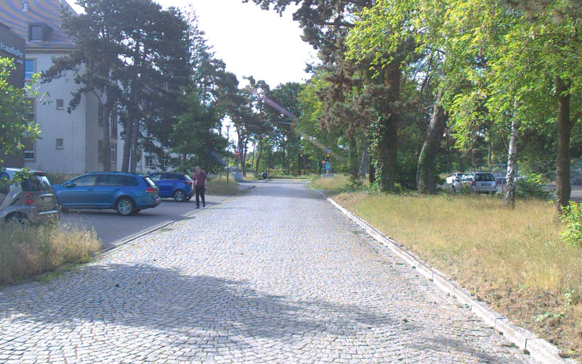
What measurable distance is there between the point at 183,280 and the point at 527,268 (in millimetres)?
4719

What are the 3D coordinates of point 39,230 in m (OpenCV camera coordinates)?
(-4.93, 0.91, 11.12)

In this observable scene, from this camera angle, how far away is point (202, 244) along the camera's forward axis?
1235 centimetres

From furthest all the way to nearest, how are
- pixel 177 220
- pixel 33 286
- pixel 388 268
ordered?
pixel 177 220 > pixel 388 268 > pixel 33 286

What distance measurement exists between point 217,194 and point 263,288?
3243cm

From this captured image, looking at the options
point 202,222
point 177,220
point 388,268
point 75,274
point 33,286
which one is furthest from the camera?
point 177,220

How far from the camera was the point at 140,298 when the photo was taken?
6971mm

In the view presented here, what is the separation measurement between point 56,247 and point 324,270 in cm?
459

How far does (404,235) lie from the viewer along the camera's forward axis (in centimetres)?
1269

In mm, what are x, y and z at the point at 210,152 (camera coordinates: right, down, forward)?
(-5868, -2035, 41348)

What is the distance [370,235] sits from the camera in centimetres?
1539

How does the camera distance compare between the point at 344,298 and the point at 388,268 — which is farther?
the point at 388,268

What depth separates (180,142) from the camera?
42936 millimetres

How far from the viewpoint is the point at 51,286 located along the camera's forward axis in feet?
25.8

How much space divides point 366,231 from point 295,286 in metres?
8.70

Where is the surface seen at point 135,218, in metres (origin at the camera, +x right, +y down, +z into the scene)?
(-5.35, 1.19, 19.50)

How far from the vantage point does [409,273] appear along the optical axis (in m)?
9.30

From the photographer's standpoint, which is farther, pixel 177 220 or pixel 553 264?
pixel 177 220

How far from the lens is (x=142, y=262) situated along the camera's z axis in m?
9.89

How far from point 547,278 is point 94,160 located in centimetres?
5225

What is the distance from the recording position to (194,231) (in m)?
15.4

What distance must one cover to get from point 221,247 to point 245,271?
303cm
